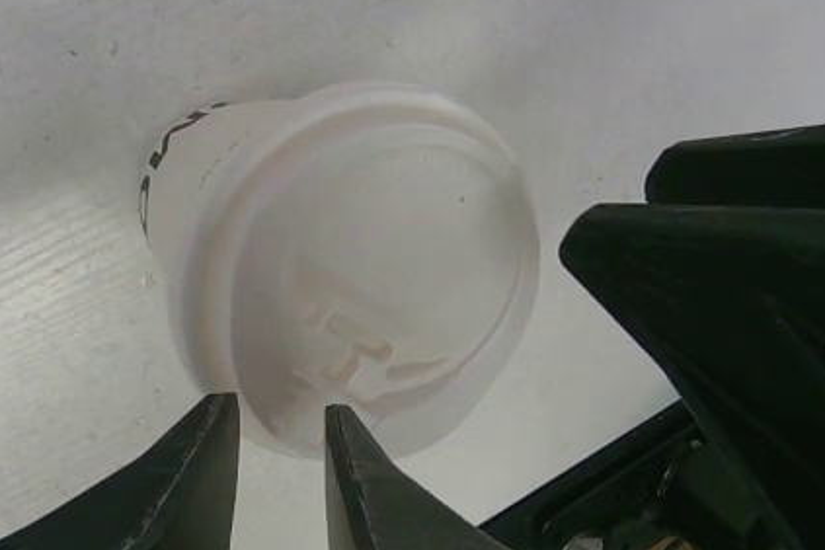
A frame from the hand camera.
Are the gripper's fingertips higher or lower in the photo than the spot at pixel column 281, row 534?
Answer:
higher
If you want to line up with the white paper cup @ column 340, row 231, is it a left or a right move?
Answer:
right
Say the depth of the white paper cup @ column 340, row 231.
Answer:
155 millimeters
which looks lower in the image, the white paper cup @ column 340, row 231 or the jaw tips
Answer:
the jaw tips
